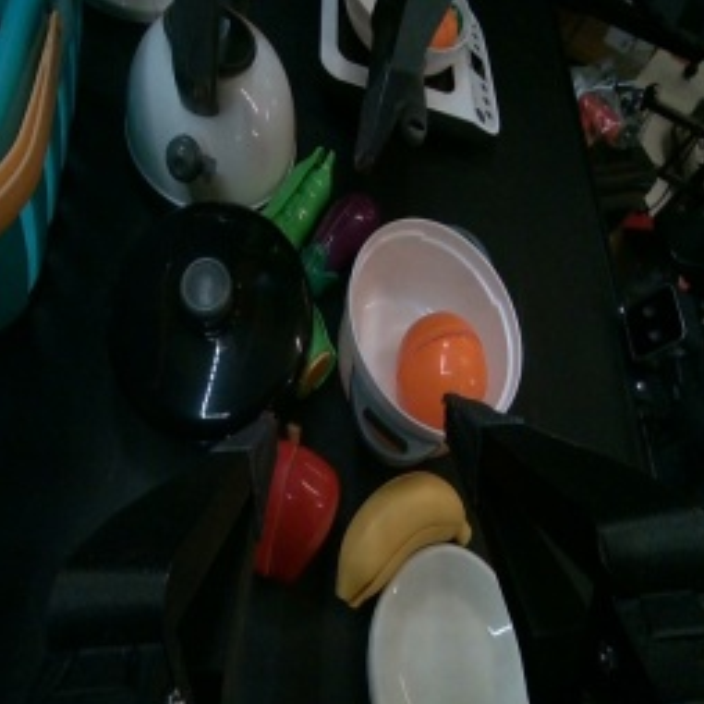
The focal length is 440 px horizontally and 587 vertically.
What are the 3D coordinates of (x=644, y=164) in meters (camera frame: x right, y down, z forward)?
(0.600, -0.288, 0.882)

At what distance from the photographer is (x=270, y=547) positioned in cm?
20.5

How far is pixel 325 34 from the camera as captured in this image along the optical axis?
364 millimetres

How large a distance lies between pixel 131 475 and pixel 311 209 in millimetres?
163

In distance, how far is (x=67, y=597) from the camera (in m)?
0.068

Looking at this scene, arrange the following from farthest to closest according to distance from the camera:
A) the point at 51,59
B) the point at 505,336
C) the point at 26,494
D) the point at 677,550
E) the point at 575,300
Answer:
the point at 575,300, the point at 505,336, the point at 26,494, the point at 51,59, the point at 677,550

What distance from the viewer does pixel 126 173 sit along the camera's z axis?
0.286 m

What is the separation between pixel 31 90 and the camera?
6.35 inches

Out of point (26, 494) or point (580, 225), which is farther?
point (580, 225)

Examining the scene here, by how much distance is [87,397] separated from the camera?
236mm

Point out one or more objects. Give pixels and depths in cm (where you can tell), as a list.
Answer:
- red tomato [297,508]: 20.8 cm
- cream bowl [450,630]: 24.0 cm
- white kettle [212,98]
- banana [400,530]: 23.4 cm

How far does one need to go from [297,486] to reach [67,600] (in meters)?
0.144

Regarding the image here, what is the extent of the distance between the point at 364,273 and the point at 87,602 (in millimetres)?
215

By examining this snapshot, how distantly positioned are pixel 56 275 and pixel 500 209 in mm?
337

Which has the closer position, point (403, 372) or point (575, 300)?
point (403, 372)

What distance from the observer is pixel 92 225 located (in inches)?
10.56

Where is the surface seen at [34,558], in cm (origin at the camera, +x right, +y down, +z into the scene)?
(-15.3, 7.5, 20.7)

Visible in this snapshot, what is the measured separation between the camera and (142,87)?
0.850 ft
